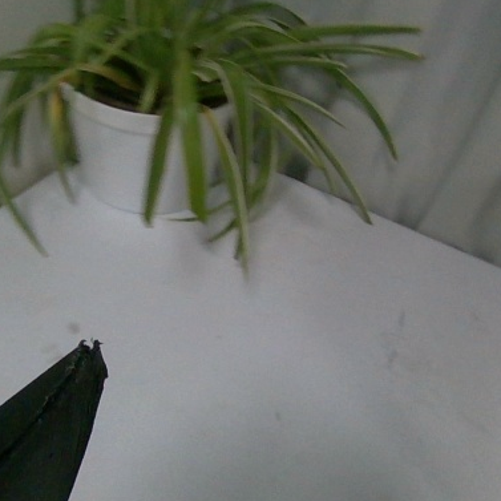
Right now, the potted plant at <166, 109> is 338 mm from the gripper tips.
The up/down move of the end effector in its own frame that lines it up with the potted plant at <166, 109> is 49 mm down.
